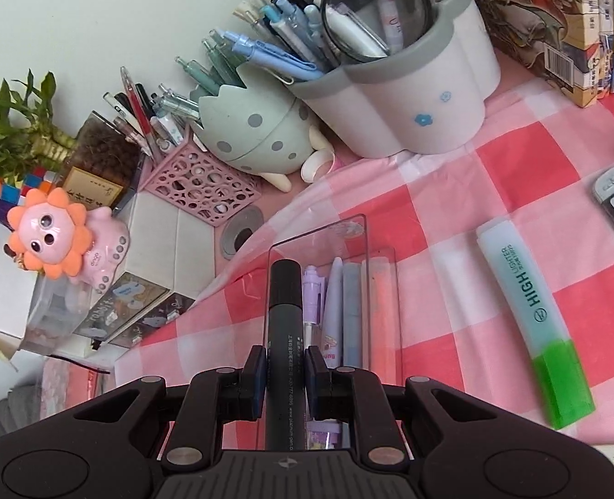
1. Say which is more distant from the camera: the black marker at (286, 329) or the box at (385, 287). Tell me briefly.
the box
2. How much more remote from the camera is the surface at (306, 273) than the surface at (567, 357) (m)? Tell me briefly.
Around 0.122 m, I think.
3. What is the direct line distance between the surface at (221, 382) and the box at (385, 287) (m)? Tell me briefly.
Roughly 0.130 m.
4. What distance is the surface at (207, 238) from the camera at (m)? Tell me briefly.
Roughly 0.347 m.
5. Checking: how far is the surface at (221, 382) from my camera right now (m)? Tell me briefly.
It's roughly 0.090 m from the lens.
